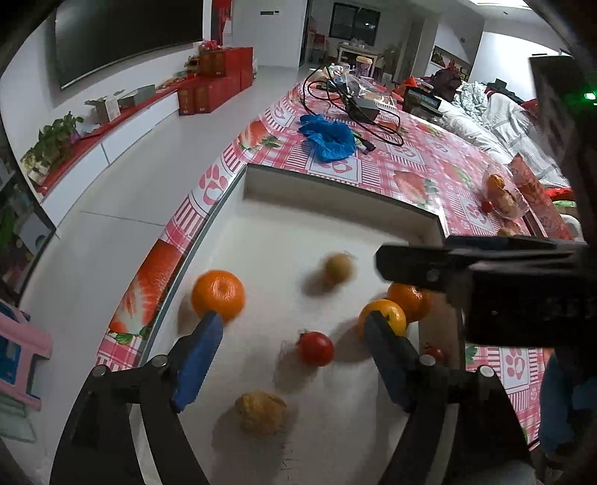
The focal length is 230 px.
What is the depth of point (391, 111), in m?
0.50
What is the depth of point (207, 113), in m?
1.64
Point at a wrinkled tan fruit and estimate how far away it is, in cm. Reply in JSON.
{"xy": [262, 411], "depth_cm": 9.9}
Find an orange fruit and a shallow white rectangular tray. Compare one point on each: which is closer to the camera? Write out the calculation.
Orange fruit: at (218, 290), depth ≈ 13.5 cm
Shallow white rectangular tray: at (274, 228), depth ≈ 20.7 cm
Compare the depths: 13.5 < 20.7
Closer to the camera: orange fruit
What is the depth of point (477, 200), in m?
0.30
